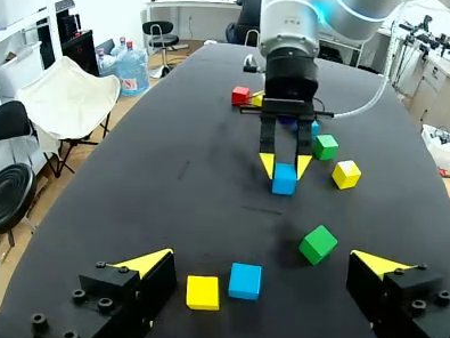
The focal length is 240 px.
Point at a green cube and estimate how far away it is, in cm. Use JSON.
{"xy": [319, 241], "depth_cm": 26.0}
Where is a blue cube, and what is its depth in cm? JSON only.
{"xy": [245, 278], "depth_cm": 22.1}
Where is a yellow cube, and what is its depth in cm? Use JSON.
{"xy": [346, 172], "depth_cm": 34.4}
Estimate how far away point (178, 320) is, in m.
0.20
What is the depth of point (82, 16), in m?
1.40
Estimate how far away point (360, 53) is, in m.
2.53
